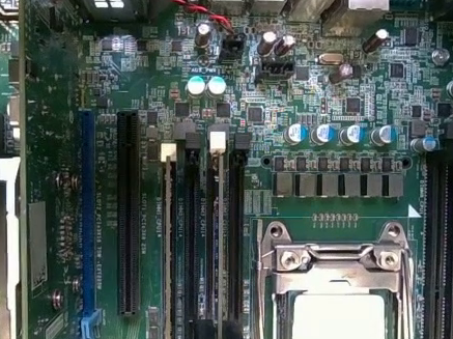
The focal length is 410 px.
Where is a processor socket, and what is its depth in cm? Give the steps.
Location: (339, 312)
Endpoints: (273, 306), (414, 307)
Span in pixels = sqrt((414 - 273)**2 + (307 - 306)**2) = 141 px
True span ~ 6.7 cm
Distance = focal length * true span / span in pixels = 410 * 6.7 / 141 = 19.5 cm
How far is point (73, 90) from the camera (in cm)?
16.1
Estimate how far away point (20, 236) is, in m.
0.117
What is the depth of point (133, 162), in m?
0.184
